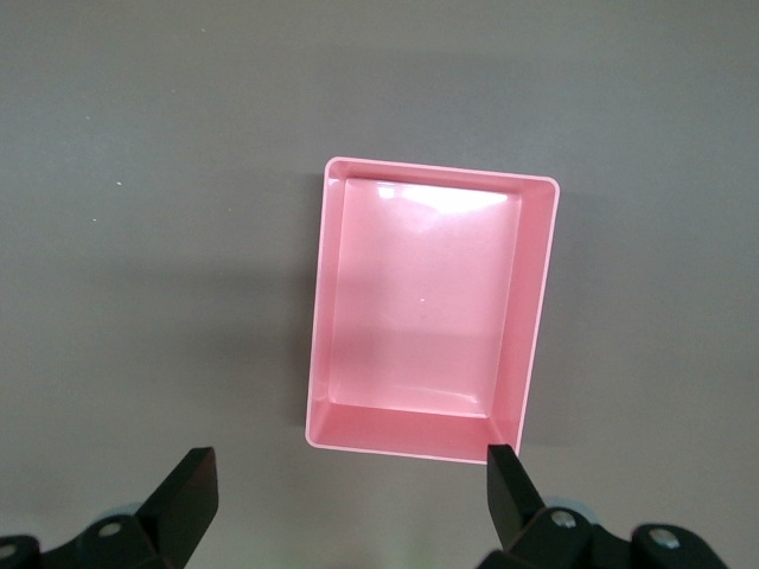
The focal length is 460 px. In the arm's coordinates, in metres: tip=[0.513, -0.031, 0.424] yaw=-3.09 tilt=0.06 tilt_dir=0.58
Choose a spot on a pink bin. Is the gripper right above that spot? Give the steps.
Pink bin: at (433, 254)
Where the gripper would land: (387, 284)
Offset right in the image ≈ 0.059 m
Offset up in the image ≈ 0.038 m
Image right, in the arm's axes = (cos(yaw), sin(yaw)) = (cos(-3.09), sin(-3.09)) = (-0.999, -0.052)
Image up, in the arm's axes = (-sin(yaw), cos(yaw)) = (0.052, -0.999)
Move = offset right × image right + offset up × image up = 0.059 × (-0.999, -0.052) + 0.038 × (0.052, -0.999) = (-0.057, -0.041) m
Target = tip + move = (0.513, -0.031) + (-0.057, -0.041) = (0.456, -0.072) m
Length of the move = √((-0.057)² + (-0.041)²) = 0.070 m
Lined up (within 0.02 m)? 0.070 ≥ 0.02, so no
